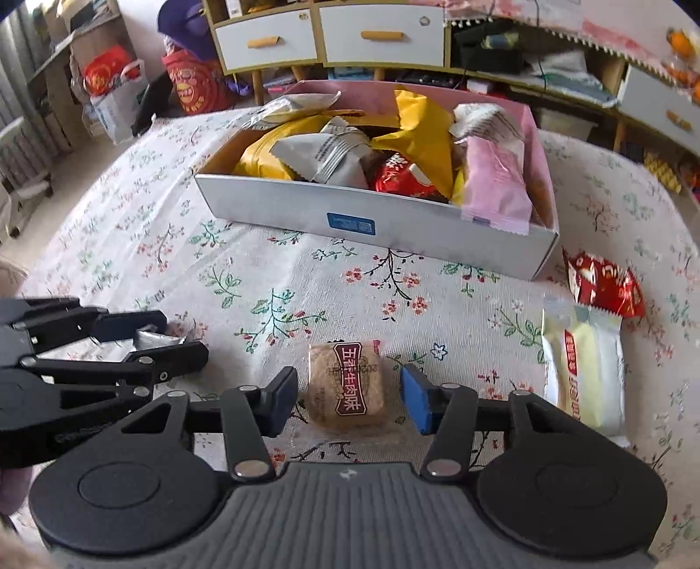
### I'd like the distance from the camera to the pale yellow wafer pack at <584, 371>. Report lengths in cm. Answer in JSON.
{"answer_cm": 13.8}

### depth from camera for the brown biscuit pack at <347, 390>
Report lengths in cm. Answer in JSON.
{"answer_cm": 14.1}

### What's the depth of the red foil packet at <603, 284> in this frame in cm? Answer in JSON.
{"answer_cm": 15.4}

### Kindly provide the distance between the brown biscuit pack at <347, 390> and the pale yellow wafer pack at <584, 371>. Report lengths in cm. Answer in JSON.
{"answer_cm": 12.8}

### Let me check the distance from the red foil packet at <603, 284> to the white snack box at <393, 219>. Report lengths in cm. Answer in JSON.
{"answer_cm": 14.0}

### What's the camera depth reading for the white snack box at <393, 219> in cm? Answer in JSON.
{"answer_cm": 18.9}

